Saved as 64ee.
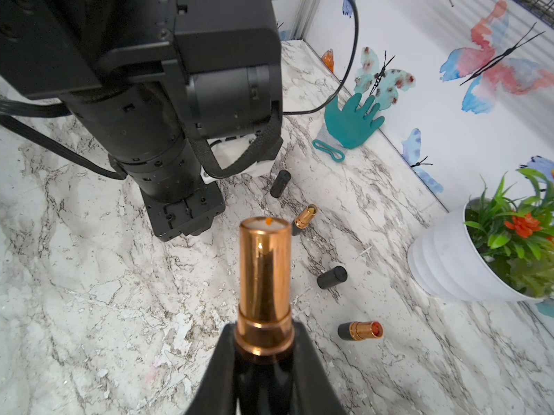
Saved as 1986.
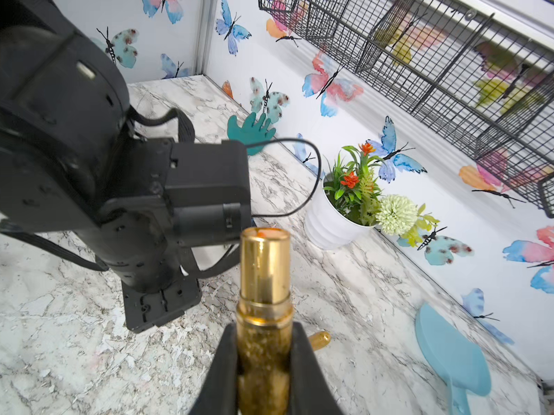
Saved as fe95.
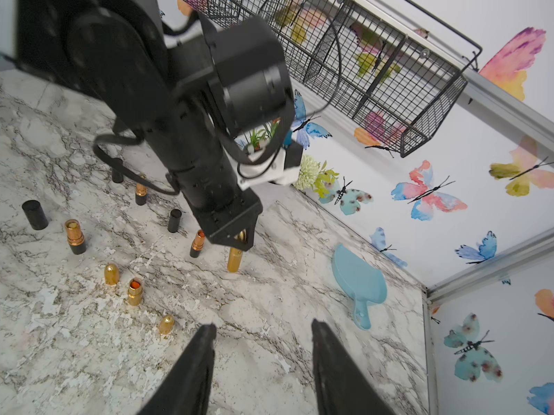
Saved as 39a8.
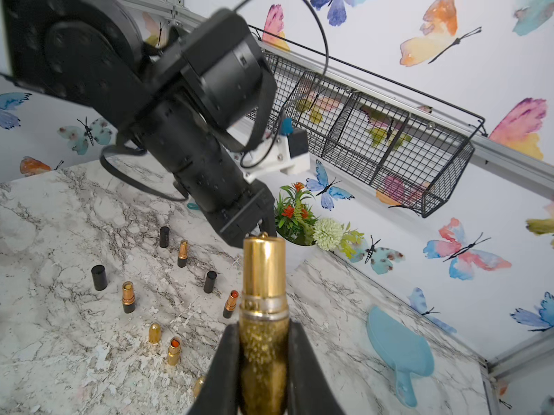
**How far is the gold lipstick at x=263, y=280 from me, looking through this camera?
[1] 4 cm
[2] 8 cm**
[2] 8 cm

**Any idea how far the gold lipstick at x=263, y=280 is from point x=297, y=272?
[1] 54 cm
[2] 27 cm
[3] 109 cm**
[1] 54 cm

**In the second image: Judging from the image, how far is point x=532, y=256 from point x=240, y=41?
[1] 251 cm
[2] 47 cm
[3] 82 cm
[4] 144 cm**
[3] 82 cm

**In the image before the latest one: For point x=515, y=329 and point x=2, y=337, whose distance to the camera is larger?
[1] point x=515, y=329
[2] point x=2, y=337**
[1] point x=515, y=329

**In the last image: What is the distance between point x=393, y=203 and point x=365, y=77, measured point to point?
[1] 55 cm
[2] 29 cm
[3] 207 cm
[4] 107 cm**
[2] 29 cm

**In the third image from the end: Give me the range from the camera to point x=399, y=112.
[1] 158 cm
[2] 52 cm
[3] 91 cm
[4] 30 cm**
[2] 52 cm

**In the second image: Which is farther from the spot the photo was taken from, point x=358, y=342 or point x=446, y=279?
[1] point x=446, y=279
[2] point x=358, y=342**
[1] point x=446, y=279

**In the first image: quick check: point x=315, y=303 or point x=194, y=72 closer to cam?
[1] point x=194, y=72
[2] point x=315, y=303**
[1] point x=194, y=72

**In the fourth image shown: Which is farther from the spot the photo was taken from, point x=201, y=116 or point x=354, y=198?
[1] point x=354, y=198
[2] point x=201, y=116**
[1] point x=354, y=198

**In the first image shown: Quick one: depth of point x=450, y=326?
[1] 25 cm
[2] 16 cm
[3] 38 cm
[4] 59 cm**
[3] 38 cm

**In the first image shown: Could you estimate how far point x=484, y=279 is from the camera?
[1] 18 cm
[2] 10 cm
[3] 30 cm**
[3] 30 cm

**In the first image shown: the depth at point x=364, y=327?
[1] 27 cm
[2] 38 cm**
[1] 27 cm

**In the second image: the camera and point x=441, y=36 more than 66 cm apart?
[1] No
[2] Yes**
[1] No

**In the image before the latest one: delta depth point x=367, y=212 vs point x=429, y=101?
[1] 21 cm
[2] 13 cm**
[1] 21 cm

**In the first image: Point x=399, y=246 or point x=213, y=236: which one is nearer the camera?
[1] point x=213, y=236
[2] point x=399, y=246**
[1] point x=213, y=236

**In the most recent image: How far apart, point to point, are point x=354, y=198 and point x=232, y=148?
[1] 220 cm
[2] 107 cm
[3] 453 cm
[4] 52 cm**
[4] 52 cm

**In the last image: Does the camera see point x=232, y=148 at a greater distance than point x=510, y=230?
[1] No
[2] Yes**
[1] No

